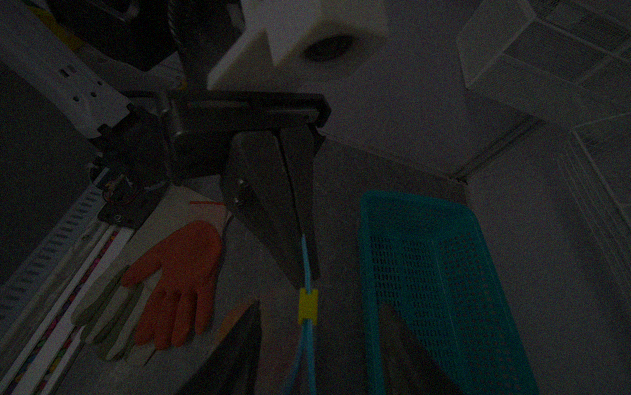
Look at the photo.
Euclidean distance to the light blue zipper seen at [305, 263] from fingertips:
2.4 centimeters.
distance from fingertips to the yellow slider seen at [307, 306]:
0.7 centimeters.
